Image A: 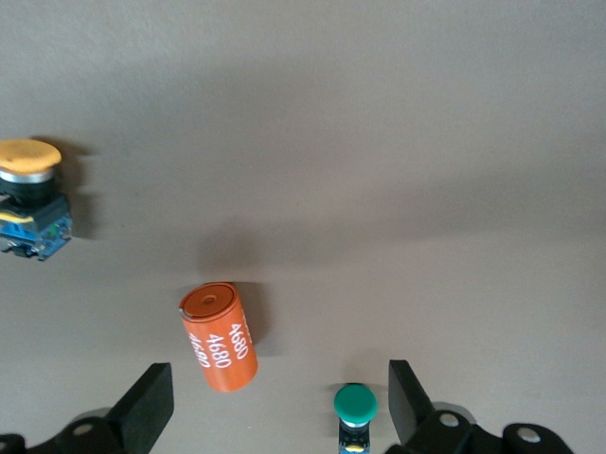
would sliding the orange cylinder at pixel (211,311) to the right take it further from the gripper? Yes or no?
No.
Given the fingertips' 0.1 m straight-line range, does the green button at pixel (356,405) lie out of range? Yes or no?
Yes.
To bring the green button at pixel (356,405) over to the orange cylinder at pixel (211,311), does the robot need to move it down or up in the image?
Up.
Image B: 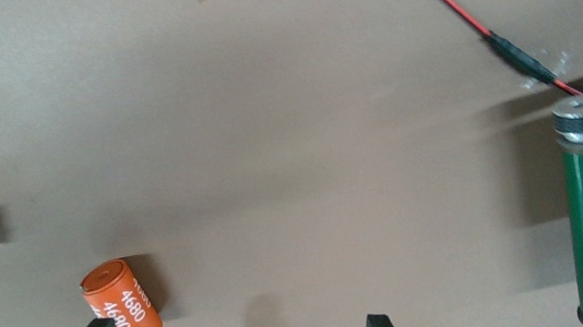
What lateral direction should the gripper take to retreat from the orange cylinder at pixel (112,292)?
Right.
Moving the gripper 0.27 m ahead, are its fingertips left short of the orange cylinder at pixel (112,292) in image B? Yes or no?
No.
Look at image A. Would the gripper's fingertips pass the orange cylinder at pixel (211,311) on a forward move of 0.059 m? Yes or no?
No.
